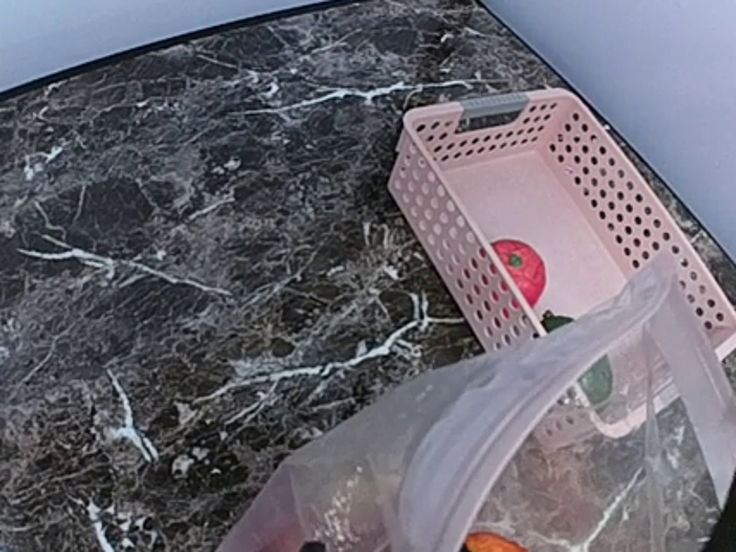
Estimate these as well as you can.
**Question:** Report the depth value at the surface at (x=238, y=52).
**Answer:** Depth: 22.5 in.

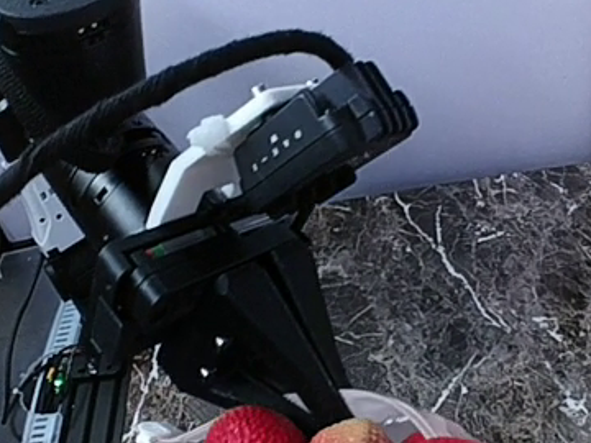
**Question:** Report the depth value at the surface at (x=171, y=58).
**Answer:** Depth: 28.1 in.

